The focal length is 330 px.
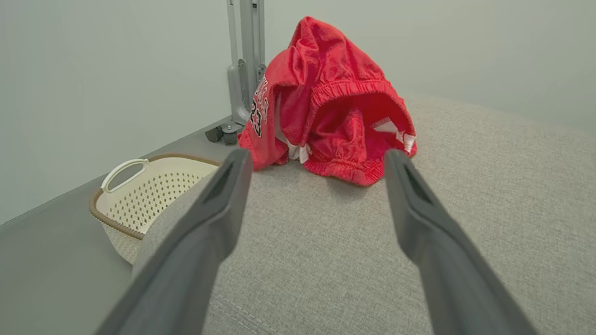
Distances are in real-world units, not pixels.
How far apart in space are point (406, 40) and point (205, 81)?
614 mm

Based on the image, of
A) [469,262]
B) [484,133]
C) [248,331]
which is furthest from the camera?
[484,133]

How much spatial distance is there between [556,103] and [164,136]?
3.402 ft

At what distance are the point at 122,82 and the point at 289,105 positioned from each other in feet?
2.219

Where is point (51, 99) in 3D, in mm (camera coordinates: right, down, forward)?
(-538, -148, 709)

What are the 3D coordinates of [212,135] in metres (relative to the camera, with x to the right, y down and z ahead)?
(-0.306, -0.117, 1.175)

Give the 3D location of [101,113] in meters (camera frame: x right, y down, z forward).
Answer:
(-0.486, -0.134, 0.808)

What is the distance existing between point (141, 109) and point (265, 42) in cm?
46.9

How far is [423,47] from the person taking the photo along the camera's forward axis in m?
0.835

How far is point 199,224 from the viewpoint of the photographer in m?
0.078

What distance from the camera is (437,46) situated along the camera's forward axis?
2.673ft

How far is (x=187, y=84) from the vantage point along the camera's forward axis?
0.980m

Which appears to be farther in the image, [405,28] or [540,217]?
[405,28]

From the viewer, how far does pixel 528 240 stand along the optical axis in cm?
28.3

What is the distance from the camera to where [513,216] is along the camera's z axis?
0.999 feet

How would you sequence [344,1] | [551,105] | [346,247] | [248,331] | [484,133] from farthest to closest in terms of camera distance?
1. [344,1]
2. [551,105]
3. [484,133]
4. [346,247]
5. [248,331]

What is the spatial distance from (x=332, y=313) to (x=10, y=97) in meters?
0.762

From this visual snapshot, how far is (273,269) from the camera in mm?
285

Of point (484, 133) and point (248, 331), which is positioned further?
point (484, 133)

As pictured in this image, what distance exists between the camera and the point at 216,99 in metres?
1.107

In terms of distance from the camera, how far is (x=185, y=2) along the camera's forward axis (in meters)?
0.859

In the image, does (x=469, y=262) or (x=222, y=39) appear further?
(x=222, y=39)

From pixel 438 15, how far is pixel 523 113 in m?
0.318
